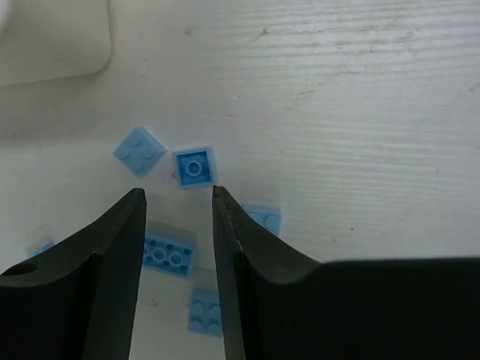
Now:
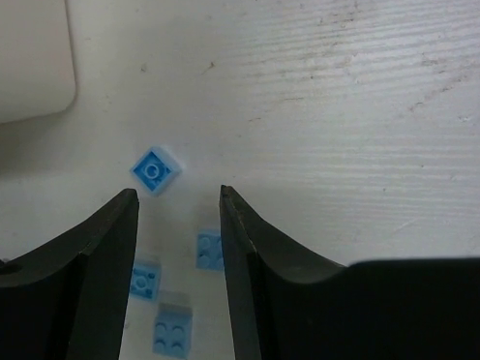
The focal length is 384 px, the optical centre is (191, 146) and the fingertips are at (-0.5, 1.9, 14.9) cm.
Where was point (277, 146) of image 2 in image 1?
[330, 121]
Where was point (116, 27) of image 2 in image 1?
out of view
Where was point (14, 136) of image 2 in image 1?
[36, 98]
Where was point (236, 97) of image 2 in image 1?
[288, 67]
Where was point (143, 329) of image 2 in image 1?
[178, 307]
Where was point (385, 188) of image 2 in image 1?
[438, 169]
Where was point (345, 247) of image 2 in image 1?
[392, 227]
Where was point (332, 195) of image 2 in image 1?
[383, 174]
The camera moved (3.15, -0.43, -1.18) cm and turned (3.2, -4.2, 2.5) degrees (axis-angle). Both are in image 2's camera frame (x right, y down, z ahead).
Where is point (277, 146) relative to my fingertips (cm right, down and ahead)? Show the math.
Match in image 1: (330, 121)
Lens distortion: small
With the camera's turn undone = (330, 121) rotated by (-3.2, 4.2, -2.5) degrees = (362, 135)
Disparity in x = 362 - 277 = 85 px
Pixels from centre = 362 - 191 = 171 px
Depth = (focal length * move right - pixels from centre * move ahead) / disparity = (384 * 3.15 - 171 * (-1.18)) / 85 = (1209.6 - (-201.78)) / 85 = 1411.38 / 85 = 16.6 cm
Right of the camera = (x - centre x) * depth / focal length = (277 - 191) * 16.6 / 384 = 3.7 cm
Down from the camera = (y - centre y) * depth / focal length = (146 - 146) * 16.6 / 384 = 0.0 cm
From the fingertips = (right, down, depth) - fingertips = (3.7, 0.0, 16.6) - (-0.5, 1.9, 14.9) = (4.2, -1.9, 1.7) cm
Would the fingertips close on that exact spot? no
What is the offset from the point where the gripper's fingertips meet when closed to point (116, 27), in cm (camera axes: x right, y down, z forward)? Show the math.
Match in image 1: out of view, so can't triangulate
Depth by eye ~ 18.4 cm
Right of the camera = (x - centre x) * depth / focal length = (116 - 191) * 18.4 / 384 = -3.6 cm
Down from the camera = (y - centre y) * depth / focal length = (27 - 146) * 18.4 / 384 = -5.7 cm
From the fingertips = (right, down, depth) - fingertips = (-3.6, -5.7, 18.4) - (-0.5, 1.9, 14.9) = (-3.1, -7.6, 3.5) cm
Would the fingertips close on that exact spot? no
